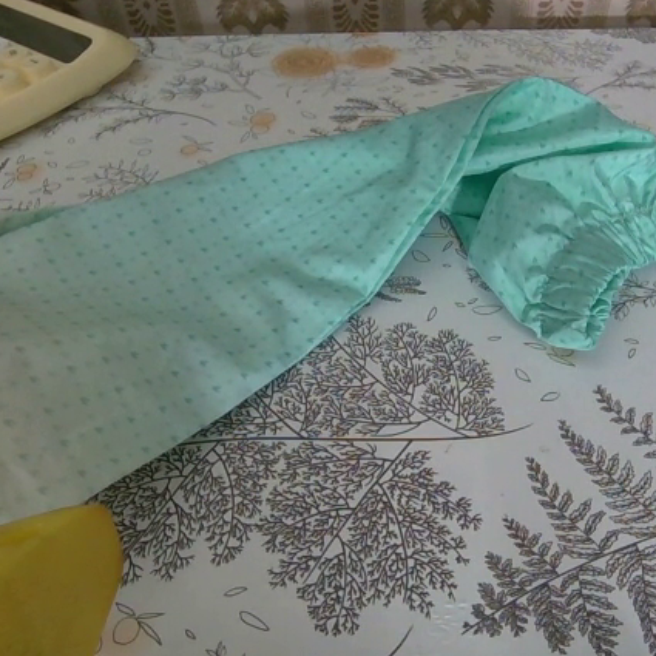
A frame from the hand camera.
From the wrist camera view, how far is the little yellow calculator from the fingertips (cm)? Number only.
35.5

